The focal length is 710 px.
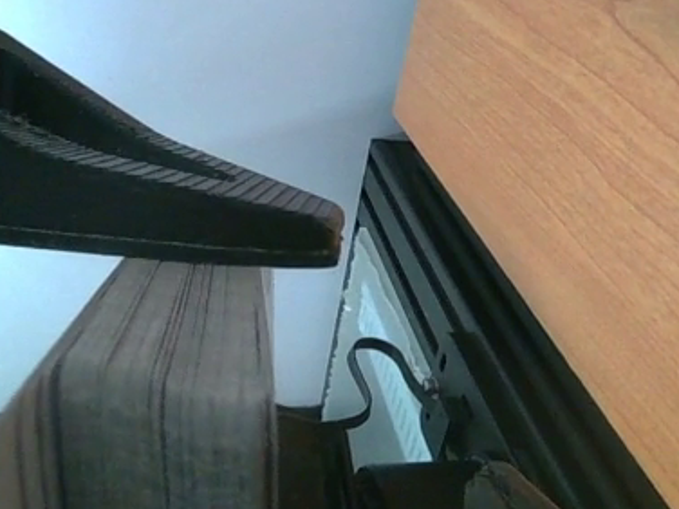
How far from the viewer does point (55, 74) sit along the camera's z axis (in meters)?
0.11

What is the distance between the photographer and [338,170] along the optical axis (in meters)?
0.54

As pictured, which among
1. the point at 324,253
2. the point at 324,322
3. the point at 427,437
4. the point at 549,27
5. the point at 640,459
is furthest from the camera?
the point at 324,322

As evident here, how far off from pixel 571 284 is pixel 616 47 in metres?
0.09

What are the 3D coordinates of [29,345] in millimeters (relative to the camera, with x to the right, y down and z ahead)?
(-255, 75, 568)

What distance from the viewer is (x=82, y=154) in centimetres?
7.8

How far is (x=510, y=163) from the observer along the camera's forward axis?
314mm

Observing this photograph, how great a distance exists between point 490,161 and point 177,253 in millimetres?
271

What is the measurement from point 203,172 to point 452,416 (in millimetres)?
281

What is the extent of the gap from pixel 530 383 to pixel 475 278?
0.219ft

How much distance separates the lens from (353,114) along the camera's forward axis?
51.1 centimetres

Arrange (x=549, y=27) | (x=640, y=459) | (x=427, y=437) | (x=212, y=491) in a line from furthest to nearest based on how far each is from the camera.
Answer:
(x=427, y=437), (x=549, y=27), (x=640, y=459), (x=212, y=491)

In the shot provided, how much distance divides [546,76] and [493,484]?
0.23m

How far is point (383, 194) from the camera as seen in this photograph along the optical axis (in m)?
0.49

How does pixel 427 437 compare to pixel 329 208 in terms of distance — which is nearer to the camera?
pixel 329 208

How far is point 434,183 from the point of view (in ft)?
1.46

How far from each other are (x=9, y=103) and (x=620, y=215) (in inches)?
7.73

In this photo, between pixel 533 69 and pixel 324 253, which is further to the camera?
pixel 533 69

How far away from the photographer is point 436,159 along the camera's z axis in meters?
0.39

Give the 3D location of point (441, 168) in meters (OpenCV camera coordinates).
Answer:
(0.055, -0.046, 0.386)

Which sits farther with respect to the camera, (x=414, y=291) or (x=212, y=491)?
(x=414, y=291)

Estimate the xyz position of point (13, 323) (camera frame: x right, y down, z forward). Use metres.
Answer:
(-0.263, 0.056, 0.555)

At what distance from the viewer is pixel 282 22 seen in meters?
0.47
